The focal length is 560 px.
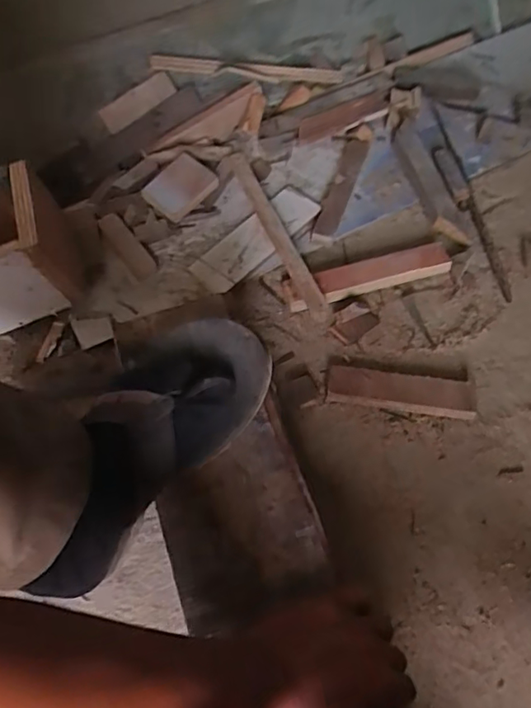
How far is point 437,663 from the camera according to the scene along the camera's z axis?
0.464 m

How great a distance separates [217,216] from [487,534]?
46.9 centimetres

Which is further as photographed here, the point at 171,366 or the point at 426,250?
the point at 426,250

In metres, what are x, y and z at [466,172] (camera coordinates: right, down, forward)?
(0.263, -0.237, 0.737)

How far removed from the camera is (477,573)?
0.496 metres

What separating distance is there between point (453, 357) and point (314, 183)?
29.2cm

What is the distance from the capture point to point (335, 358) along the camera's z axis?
60.9 cm

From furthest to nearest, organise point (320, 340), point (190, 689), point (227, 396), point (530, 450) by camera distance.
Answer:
point (320, 340)
point (530, 450)
point (227, 396)
point (190, 689)

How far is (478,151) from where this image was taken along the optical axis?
2.470 feet

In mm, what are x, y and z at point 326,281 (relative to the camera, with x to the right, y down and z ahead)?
(68, -81, 629)

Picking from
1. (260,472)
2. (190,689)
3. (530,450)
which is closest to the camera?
(190,689)

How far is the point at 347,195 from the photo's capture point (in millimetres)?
709

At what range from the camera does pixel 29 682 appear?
20.6 centimetres

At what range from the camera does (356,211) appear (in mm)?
701

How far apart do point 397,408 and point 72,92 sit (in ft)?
1.912

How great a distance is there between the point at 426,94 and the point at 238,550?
2.162 feet

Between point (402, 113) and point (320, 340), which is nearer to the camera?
point (320, 340)

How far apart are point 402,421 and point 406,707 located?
0.262 meters

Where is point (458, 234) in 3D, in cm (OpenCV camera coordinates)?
(23.3, -14.4, 68.2)

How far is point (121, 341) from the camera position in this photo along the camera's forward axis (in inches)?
20.74

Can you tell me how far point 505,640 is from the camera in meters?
0.469

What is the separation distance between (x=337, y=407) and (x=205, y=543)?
207 millimetres

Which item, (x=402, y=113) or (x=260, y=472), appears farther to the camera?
(x=402, y=113)
